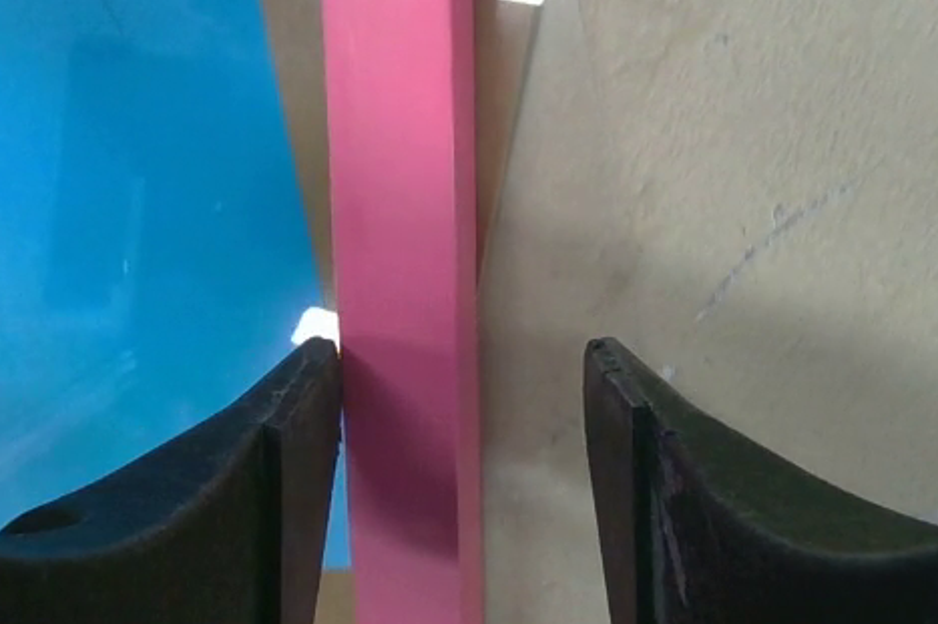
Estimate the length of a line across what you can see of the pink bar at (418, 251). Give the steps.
Real size ≈ 2.3 cm
Edge pixels: (334, 253), (474, 251)
Size in the image = √((474 - 334)² + (253 - 251)²) = 140 px
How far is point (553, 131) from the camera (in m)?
0.155
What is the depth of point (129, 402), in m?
0.182
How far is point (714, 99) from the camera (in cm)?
15.0
